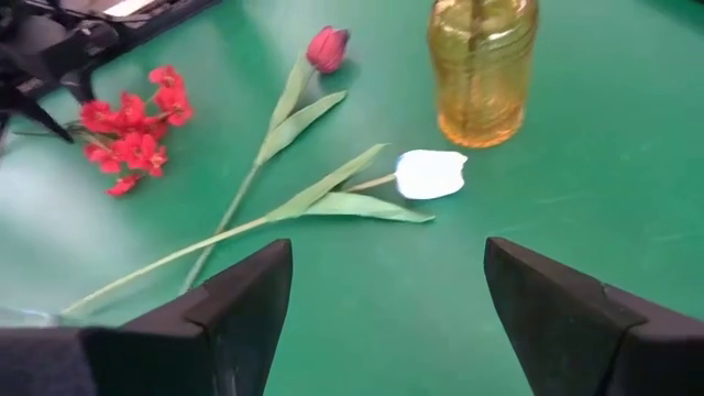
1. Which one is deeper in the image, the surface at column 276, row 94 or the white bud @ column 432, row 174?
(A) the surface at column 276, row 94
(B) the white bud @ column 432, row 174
A
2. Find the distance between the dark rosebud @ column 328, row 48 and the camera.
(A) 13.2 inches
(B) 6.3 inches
A
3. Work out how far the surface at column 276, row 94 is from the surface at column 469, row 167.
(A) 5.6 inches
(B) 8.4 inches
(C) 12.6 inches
B
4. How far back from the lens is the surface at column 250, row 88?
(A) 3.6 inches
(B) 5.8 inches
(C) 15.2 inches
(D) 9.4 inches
C
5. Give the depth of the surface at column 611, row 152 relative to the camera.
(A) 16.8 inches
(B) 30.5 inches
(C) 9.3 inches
C
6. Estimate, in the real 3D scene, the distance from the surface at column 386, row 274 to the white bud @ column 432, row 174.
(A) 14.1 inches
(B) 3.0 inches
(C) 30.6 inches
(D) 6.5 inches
B
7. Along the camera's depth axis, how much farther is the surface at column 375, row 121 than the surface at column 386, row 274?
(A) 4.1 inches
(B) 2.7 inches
B
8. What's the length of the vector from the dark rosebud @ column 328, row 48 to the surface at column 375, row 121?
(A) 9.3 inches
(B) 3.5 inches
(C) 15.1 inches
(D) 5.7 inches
B
